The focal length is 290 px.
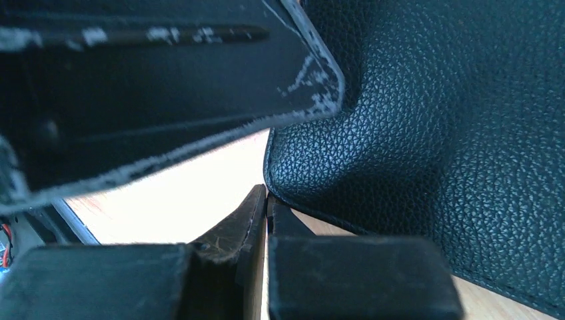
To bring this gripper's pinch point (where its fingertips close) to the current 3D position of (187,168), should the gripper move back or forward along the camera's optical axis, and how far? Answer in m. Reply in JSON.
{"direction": "forward", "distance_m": 0.029}

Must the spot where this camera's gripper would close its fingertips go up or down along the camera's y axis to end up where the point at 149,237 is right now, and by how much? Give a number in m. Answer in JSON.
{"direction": "down", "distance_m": 0.040}

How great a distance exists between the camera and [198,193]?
0.178 m

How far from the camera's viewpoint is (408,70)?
0.360 feet

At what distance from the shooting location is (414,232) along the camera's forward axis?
120mm

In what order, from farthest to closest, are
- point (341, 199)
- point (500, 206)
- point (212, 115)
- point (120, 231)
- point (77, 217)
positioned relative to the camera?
1. point (77, 217)
2. point (120, 231)
3. point (341, 199)
4. point (500, 206)
5. point (212, 115)

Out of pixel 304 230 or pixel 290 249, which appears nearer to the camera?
pixel 290 249

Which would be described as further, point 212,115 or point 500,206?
point 500,206

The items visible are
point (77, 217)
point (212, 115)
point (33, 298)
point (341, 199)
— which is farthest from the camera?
point (77, 217)

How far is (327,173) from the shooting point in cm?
13.1

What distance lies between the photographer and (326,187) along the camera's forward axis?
0.132 meters

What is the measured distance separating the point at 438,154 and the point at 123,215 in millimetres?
214

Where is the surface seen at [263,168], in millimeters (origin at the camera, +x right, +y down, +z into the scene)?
(-8, 5, 149)

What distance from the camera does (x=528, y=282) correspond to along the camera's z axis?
103mm

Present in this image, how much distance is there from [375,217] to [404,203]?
14 millimetres

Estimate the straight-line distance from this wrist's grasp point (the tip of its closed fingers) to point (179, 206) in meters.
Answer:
0.072

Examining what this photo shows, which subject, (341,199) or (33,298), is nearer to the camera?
(33,298)

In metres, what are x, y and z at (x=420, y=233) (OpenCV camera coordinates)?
(0.059, 0.031, 0.118)

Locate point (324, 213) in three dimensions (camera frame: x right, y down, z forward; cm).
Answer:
(2.1, 2.6, 13.6)

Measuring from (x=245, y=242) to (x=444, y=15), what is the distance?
0.105 meters

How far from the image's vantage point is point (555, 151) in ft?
0.310

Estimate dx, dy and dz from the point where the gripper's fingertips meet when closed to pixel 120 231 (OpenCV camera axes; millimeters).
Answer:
(-118, 39, 72)

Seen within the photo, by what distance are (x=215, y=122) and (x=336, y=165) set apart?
0.074 m

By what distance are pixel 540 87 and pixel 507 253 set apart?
0.060 m

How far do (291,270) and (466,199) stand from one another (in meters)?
0.106

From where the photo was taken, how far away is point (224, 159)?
0.164 meters

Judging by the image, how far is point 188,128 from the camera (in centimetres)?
6.5
